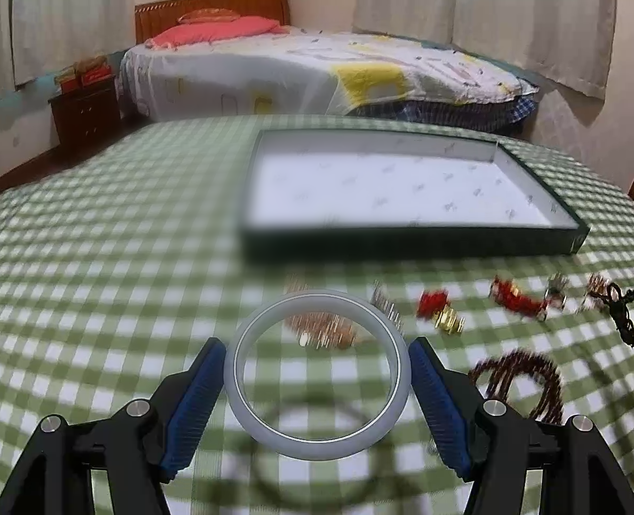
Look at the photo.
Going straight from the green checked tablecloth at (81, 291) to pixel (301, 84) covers 593 mm.
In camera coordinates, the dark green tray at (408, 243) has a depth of 238 mm.
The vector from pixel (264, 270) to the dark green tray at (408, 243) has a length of 109 mm.
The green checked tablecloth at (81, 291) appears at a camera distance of 214 mm.
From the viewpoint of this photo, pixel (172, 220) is 288 mm away.
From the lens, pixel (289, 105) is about 678 mm away.
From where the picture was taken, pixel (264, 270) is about 240 mm away.
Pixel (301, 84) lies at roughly 625 mm from the camera.
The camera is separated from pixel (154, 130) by 540 mm.
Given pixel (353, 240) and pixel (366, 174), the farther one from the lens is pixel (366, 174).
